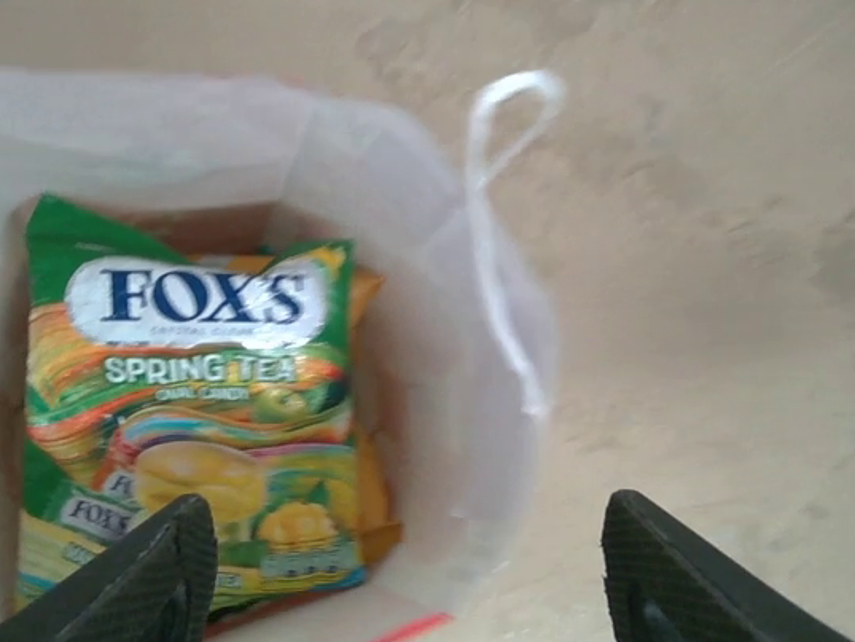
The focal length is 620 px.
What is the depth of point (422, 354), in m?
0.274
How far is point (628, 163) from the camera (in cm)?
55.9
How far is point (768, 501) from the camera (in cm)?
51.2
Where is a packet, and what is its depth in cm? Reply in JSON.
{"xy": [180, 376], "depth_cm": 23.8}
